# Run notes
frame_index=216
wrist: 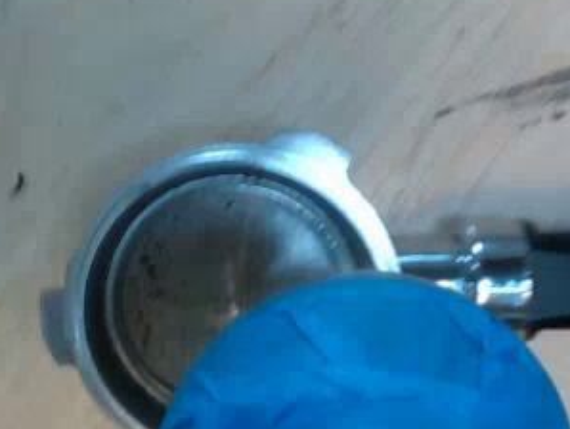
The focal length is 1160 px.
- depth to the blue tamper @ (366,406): 11.8 cm
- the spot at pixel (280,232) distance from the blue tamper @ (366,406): 10.1 cm
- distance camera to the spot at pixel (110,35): 24.0 cm
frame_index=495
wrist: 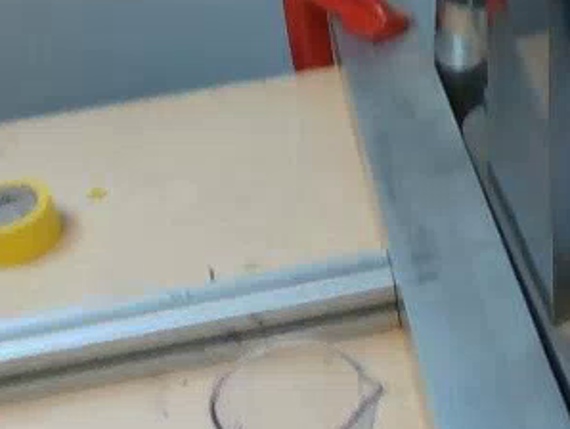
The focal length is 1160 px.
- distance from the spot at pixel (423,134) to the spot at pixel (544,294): 15.1 cm
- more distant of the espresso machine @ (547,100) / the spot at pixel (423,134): the spot at pixel (423,134)
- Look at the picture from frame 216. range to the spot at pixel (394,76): 25.0 cm
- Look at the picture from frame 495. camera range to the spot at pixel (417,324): 47.8 cm
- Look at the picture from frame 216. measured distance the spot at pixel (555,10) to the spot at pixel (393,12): 3.7 cm
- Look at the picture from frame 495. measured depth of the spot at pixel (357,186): 65.9 cm
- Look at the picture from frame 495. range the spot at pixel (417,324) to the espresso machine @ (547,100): 11.2 cm
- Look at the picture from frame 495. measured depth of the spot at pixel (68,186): 70.8 cm
